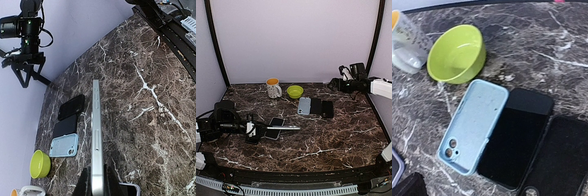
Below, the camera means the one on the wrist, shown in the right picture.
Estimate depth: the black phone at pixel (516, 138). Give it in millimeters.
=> 291 mm
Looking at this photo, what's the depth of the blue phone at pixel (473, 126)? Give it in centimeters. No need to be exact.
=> 33 cm
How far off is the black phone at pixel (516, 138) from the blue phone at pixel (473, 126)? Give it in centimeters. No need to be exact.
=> 8 cm
